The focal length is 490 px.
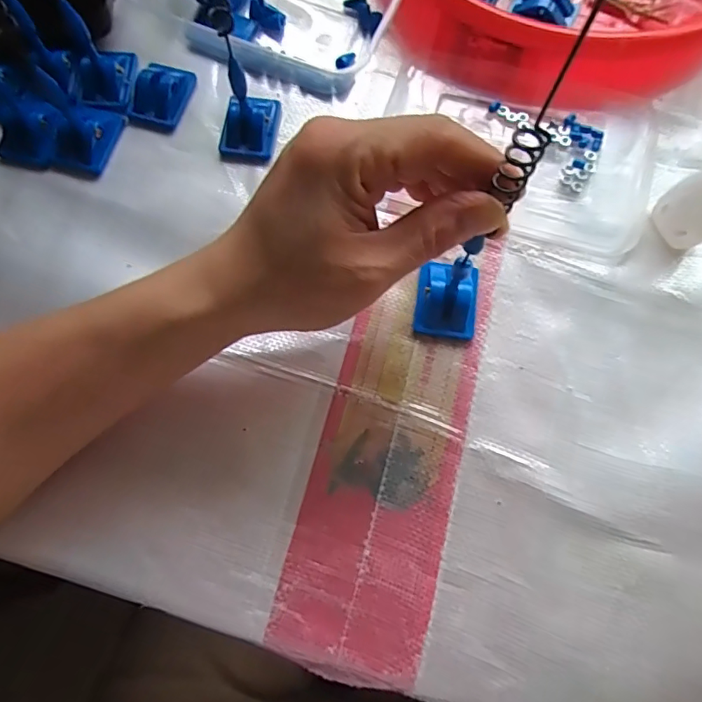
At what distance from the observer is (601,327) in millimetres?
285

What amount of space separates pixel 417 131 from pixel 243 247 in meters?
0.078

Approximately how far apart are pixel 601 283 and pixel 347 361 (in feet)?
0.513

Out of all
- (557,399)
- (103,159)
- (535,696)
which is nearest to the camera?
(535,696)

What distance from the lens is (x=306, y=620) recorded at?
24.2 centimetres

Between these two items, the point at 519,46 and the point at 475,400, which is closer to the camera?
the point at 475,400

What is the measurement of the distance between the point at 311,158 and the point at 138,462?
17.3 centimetres

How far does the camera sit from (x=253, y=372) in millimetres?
272

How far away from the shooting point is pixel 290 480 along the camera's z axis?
0.857 ft

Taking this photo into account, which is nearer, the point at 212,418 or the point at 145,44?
the point at 212,418

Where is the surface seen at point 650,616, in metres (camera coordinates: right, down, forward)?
(0.145, 0.128, 0.244)

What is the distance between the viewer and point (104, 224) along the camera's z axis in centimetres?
30.0

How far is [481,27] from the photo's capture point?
33.6 cm

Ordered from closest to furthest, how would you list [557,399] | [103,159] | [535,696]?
[535,696] → [557,399] → [103,159]

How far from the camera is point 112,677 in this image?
0.348m

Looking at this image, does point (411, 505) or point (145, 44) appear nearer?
point (411, 505)

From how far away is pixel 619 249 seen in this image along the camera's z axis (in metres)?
0.296

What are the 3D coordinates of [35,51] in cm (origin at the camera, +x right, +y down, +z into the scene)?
(-20.4, -19.4, 31.0)

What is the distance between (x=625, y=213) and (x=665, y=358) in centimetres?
9.1

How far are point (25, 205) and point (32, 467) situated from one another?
17.0 cm

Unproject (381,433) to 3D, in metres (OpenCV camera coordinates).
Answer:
(0.017, 0.044, 0.266)

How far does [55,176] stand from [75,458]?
0.619ft

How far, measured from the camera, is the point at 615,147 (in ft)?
1.020
